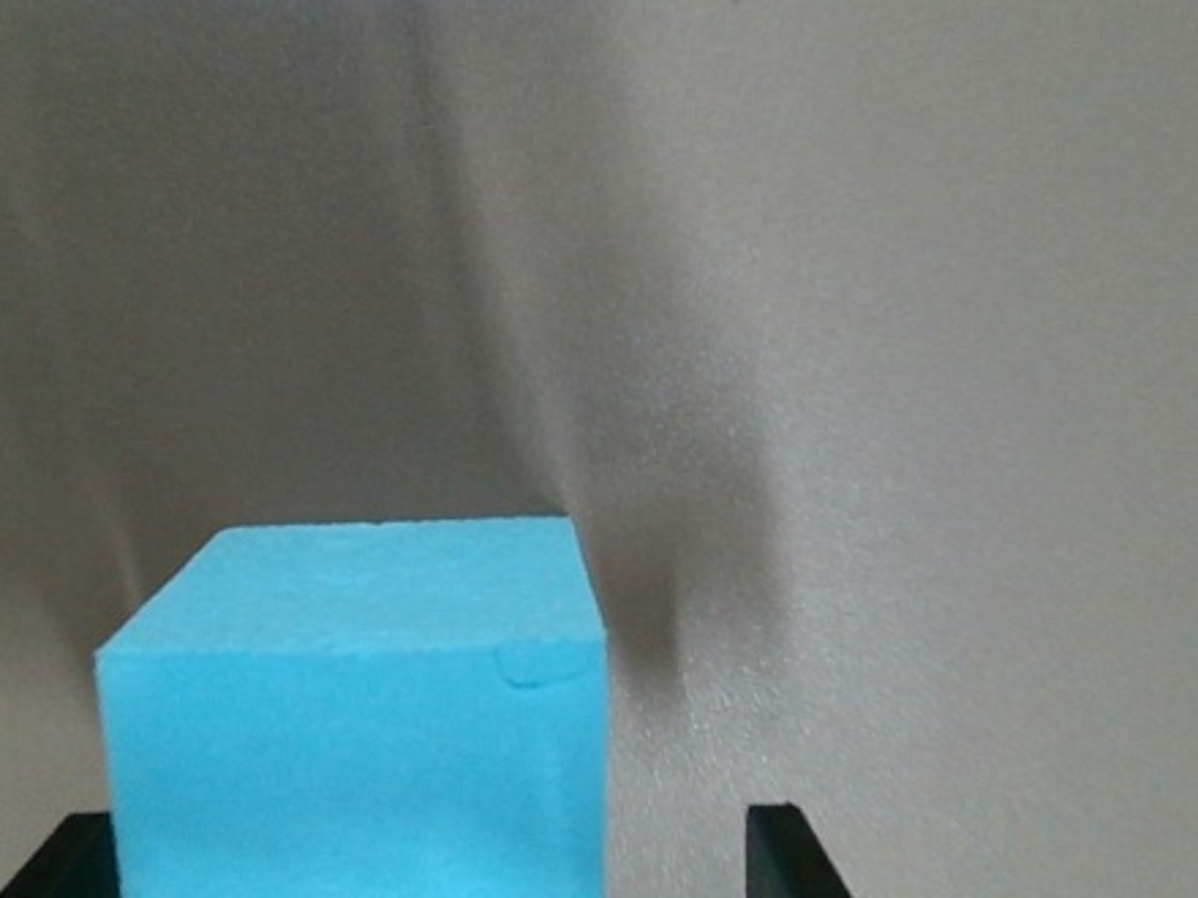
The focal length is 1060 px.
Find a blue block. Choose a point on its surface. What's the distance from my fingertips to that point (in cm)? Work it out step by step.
Where the fingertips would meet: at (438, 820), depth ~ 16.4 cm
Blue block: at (352, 711), depth ~ 11.6 cm
Ahead = object depth - fingertip depth = 11.6 - 16.4 = -4.8 cm
Right of the fingertips ~ -0.6 cm
Down from the fingertips ~ -3.0 cm
Distance = sqrt(ahead**2 + right**2 + down**2) = sqrt((-4.8)**2 + (-0.6)**2 + (-3.0)**2) = 5.7 cm
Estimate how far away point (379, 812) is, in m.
0.118
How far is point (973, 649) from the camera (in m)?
0.183
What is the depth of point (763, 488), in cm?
17.7
